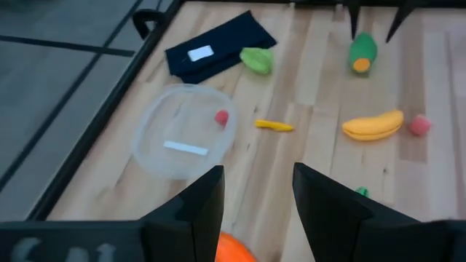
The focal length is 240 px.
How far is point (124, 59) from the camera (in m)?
1.972
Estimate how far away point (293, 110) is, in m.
0.434
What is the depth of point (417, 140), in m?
0.369
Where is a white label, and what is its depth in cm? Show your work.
Position in the image: (199, 53)
Edge pixels: (189, 57), (211, 49)
Size in the image = √((211 − 189)² + (57 − 49)²) = 23 px
Physical size ≈ 5.3 cm
Distance from the camera = focal length × physical size ÷ size in the image = 240 × 5.3 ÷ 23 = 55.3 cm
